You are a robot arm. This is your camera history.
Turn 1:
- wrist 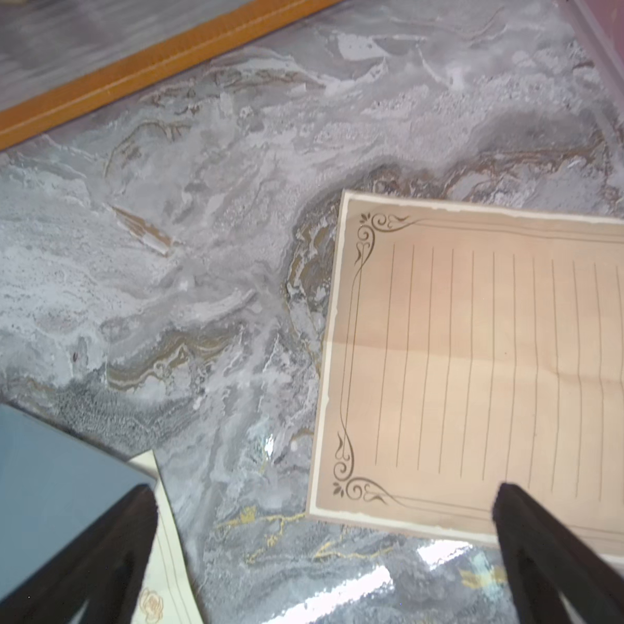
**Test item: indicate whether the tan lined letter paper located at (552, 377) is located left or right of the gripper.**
Right.

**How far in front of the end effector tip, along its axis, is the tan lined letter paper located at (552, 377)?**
105 mm.

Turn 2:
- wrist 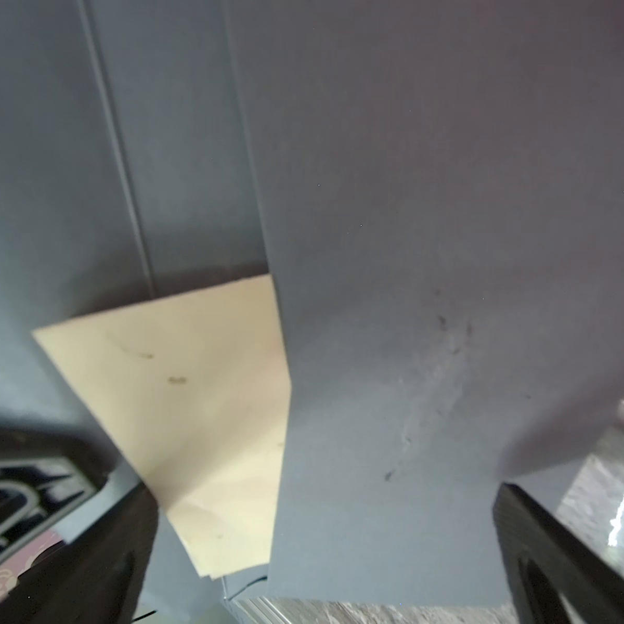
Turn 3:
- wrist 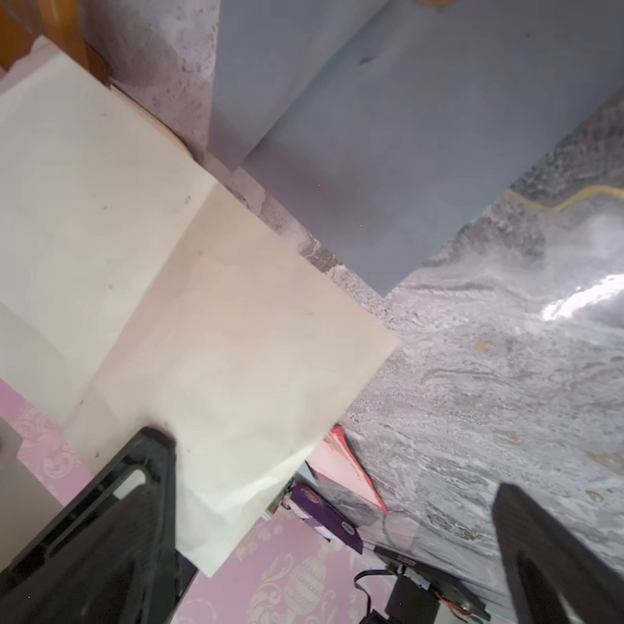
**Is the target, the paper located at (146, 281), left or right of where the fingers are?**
Left.

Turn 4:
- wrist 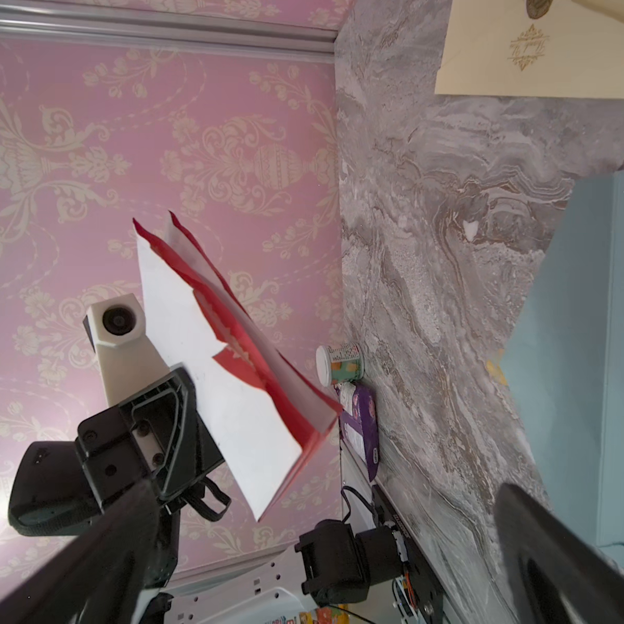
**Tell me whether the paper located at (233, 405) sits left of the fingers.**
Yes.

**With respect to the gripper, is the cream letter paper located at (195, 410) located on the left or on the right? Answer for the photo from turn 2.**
Left.

